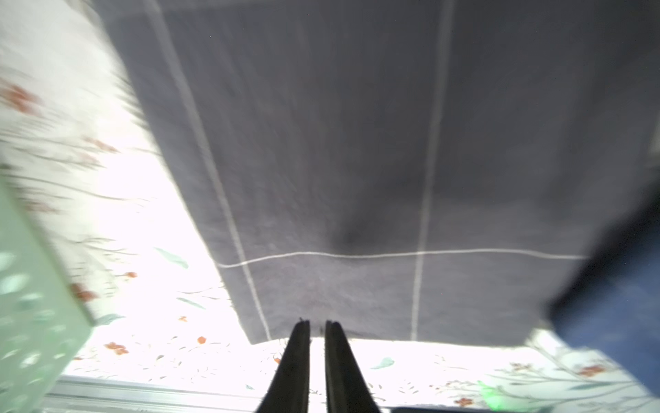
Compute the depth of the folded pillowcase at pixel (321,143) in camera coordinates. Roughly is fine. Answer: 9 cm
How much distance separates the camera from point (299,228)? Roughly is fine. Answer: 11 cm
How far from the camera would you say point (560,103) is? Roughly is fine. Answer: 8 cm
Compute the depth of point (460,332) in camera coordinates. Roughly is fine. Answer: 13 cm
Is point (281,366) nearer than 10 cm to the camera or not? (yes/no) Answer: yes
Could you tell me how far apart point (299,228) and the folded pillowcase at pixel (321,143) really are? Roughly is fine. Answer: 4 cm
